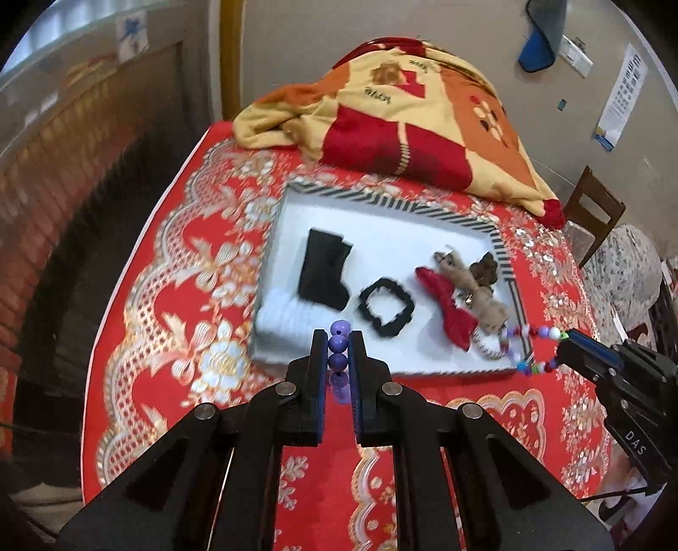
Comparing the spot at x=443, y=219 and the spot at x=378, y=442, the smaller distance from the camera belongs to the spot at x=378, y=442.
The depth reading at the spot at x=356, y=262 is 12.3 in.
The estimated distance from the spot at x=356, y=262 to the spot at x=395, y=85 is 15.4 in.
